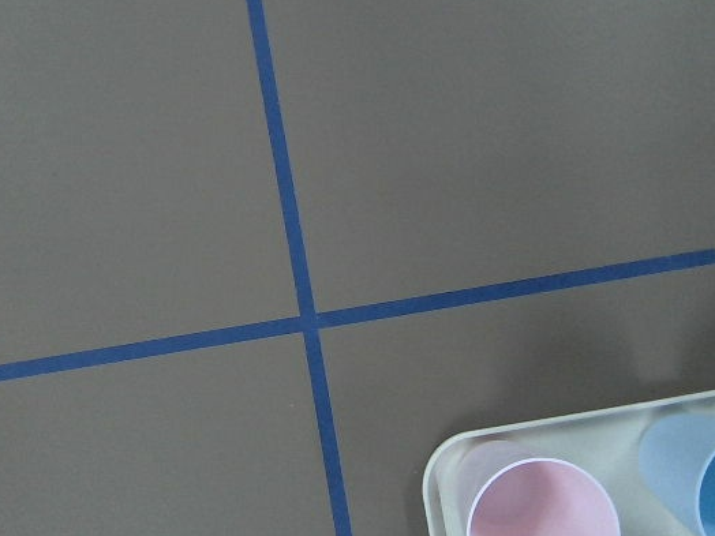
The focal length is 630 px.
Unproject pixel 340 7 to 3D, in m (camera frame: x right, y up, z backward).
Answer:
(-0.011, 0.171, -0.414)

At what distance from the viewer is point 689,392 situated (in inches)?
16.39

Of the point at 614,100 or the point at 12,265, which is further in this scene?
the point at 614,100

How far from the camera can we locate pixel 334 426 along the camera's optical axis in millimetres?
403

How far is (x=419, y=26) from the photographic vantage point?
1.368ft

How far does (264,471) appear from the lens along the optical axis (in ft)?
1.309

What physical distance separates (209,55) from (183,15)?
3.1 cm

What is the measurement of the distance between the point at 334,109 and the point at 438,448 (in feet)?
0.739

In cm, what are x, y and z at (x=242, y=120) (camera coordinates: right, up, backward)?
(-7.5, 9.5, -40.7)

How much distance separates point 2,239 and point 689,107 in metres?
0.455

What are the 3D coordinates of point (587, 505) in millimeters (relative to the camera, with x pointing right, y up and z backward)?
(128, -133, -361)

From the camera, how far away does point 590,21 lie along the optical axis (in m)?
0.424

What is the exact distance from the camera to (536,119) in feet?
1.376

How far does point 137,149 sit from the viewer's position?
402 millimetres

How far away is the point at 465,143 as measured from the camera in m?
0.416

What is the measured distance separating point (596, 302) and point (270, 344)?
0.694 feet

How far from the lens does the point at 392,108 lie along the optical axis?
414 mm

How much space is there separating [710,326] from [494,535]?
0.193m

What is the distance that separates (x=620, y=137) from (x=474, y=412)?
0.204m
